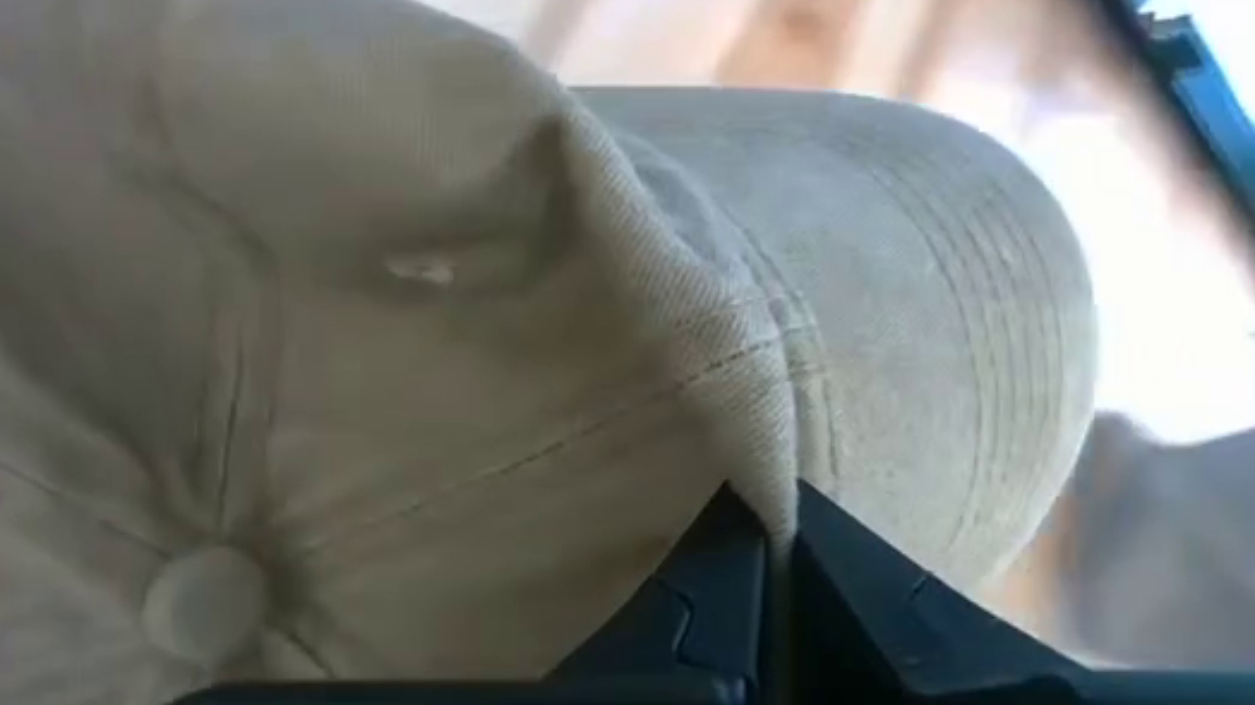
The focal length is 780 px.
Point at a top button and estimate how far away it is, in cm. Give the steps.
Location: (202, 595)
Edge pixels: (180, 657), (234, 550)
Size in the image = √((234 - 180)² + (657 - 550)²) = 120 px
True size ≈ 2.0 cm
Distance from the camera = focal length · true size / size in the image = 780 · 2.0 / 120 = 13.0 cm
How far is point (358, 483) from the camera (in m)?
0.14
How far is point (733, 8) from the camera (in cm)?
26.0
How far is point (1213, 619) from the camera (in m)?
0.29
